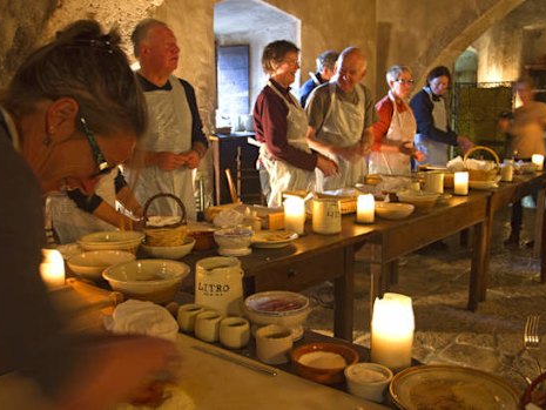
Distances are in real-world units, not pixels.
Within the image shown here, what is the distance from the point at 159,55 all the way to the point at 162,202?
2.65 feet

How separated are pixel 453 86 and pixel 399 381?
39.5 ft

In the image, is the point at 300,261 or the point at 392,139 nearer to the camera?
the point at 300,261

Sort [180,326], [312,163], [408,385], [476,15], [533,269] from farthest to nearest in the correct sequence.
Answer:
[476,15]
[533,269]
[312,163]
[180,326]
[408,385]

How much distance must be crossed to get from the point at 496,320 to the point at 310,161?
5.35 ft

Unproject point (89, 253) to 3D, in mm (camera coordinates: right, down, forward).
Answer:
(-647, 170, 2063)

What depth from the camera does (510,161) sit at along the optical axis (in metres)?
5.17

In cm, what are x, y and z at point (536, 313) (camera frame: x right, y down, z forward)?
(182, 75, 402)

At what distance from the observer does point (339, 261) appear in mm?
2726

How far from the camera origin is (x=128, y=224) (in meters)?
2.61

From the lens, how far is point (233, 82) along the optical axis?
333 inches

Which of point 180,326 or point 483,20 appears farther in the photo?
point 483,20

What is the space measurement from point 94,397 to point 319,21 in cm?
663

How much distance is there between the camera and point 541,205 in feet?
16.4

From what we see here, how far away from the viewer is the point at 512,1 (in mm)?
7385

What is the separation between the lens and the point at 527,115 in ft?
20.7

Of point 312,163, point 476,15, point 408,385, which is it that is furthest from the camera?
point 476,15

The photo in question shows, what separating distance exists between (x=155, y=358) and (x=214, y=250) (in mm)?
1414

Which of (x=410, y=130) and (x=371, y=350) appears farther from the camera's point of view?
(x=410, y=130)

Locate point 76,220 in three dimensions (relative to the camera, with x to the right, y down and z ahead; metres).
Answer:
(-0.91, 0.07, 2.70)

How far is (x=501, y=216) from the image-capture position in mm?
7549

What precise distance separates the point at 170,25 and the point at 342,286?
3127 mm

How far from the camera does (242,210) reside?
3.00 metres
